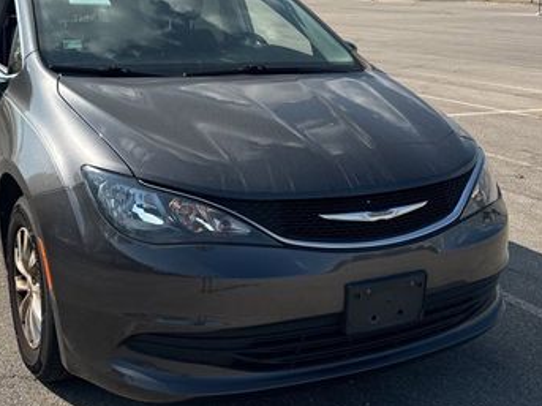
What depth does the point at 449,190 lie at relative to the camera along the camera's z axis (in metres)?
2.94

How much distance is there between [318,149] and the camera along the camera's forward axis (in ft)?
9.16

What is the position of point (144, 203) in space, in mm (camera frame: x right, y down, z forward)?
(-420, 0, 2497)

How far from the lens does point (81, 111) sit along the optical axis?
9.31 feet

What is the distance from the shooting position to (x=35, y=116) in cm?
300

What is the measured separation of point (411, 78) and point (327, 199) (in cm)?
1252

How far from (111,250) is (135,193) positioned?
0.20 m

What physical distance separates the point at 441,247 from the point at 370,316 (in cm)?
38

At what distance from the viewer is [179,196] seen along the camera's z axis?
2496mm

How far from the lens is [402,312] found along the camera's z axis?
2.71m

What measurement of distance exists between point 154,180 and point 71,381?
109 cm

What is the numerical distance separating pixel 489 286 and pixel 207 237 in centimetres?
127

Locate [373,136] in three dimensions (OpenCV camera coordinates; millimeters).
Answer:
(396, -259, 2967)

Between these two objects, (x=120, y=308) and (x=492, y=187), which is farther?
(x=492, y=187)

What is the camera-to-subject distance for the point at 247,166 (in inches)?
103

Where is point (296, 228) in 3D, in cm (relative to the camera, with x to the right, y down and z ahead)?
(8, 8, 255)

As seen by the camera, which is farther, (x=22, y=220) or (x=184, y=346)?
(x=22, y=220)

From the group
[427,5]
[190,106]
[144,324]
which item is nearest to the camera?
[144,324]

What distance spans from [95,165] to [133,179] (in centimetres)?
17

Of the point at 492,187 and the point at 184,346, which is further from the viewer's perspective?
the point at 492,187

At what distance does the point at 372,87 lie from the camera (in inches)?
140

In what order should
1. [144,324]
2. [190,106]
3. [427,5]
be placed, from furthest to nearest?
1. [427,5]
2. [190,106]
3. [144,324]

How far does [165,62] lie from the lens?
3493 mm
